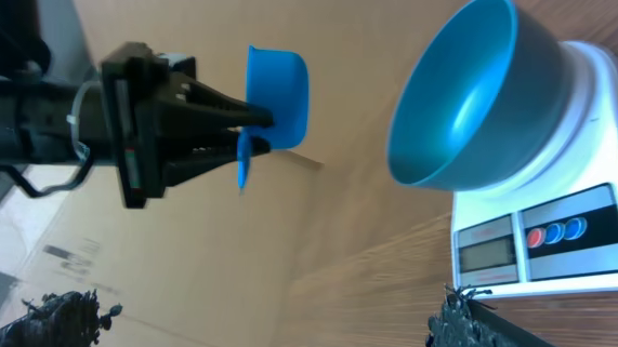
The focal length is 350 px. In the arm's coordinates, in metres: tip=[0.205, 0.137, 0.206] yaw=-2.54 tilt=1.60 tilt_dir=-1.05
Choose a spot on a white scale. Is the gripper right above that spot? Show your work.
White scale: pixel (536, 226)
Spot straight below the gripper: right of the image
Error right in the image: about 0.025 m (measured in the arm's xy plane; from this camera angle, the point appears left of the landing spot)
Error up in the image: about 0.156 m
Image right, in the arm's axes = (cos(yaw), sin(yaw)) = (cos(-2.54), sin(-2.54)) = (-0.824, -0.566)
Image up, in the arm's axes = (-sin(yaw), cos(yaw)) = (0.566, -0.824)
Move = error right * image right + error up * image up = 0.025 * (-0.824, -0.566) + 0.156 * (0.566, -0.824) = (0.068, -0.143) m
New position = tip + move = (0.205, 0.137) + (0.068, -0.143) = (0.273, -0.006) m
Distance to move = sqrt(0.068^2 + (-0.143)^2) = 0.158 m
Lined up (within 0.02 m)? 0.158 >= 0.02, so no
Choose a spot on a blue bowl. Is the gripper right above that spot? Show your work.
Blue bowl: pixel (485, 120)
Spot straight below the gripper: right of the image
Error right in the image: about 0.077 m (measured in the arm's xy plane; from this camera angle, the point appears left of the landing spot)
Error up in the image: about 0.155 m
Image right, in the arm's axes = (cos(yaw), sin(yaw)) = (cos(-2.54), sin(-2.54)) = (-0.824, -0.566)
Image up, in the arm's axes = (-sin(yaw), cos(yaw)) = (0.566, -0.824)
Move = error right * image right + error up * image up = 0.077 * (-0.824, -0.566) + 0.155 * (0.566, -0.824) = (0.024, -0.171) m
New position = tip + move = (0.205, 0.137) + (0.024, -0.171) = (0.229, -0.034) m
Distance to move = sqrt(0.024^2 + (-0.171)^2) = 0.173 m
Lined up (within 0.02 m)? 0.173 >= 0.02, so no
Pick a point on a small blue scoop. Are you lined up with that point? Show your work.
Small blue scoop: pixel (276, 68)
Spot straight below the gripper: right of the image
Error right in the image: about 0.055 m (measured in the arm's xy plane; from this camera angle, the point appears left of the landing spot)
Error up in the image: about 0.196 m
Image right, in the arm's axes = (cos(yaw), sin(yaw)) = (cos(-2.54), sin(-2.54)) = (-0.824, -0.566)
Image up, in the arm's axes = (-sin(yaw), cos(yaw)) = (0.566, -0.824)
Move = error right * image right + error up * image up = 0.055 * (-0.824, -0.566) + 0.196 * (0.566, -0.824) = (0.066, -0.193) m
New position = tip + move = (0.205, 0.137) + (0.066, -0.193) = (0.271, -0.056) m
Distance to move = sqrt(0.066^2 + (-0.193)^2) = 0.204 m
Lined up (within 0.02 m)? 0.204 >= 0.02, so no
